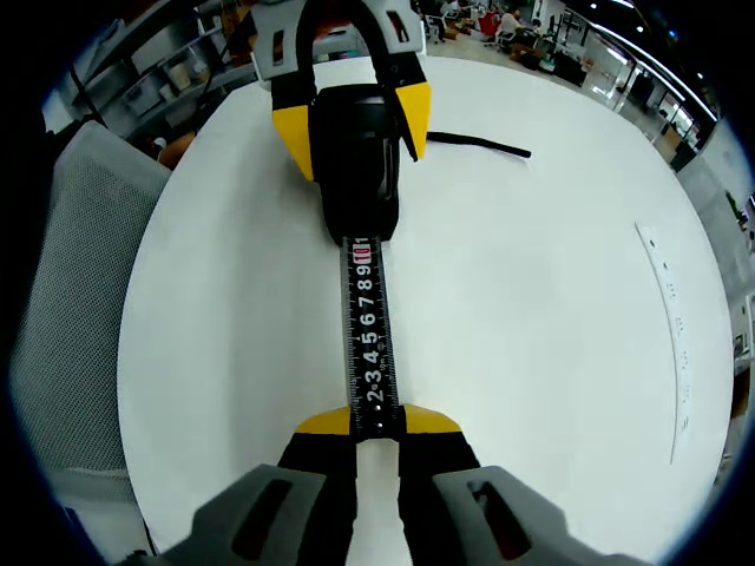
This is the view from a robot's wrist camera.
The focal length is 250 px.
The tape measure @ (373, 394) sits 11.5 cm from the camera.
The tape measure @ (373, 394) measures 2.3 cm across.
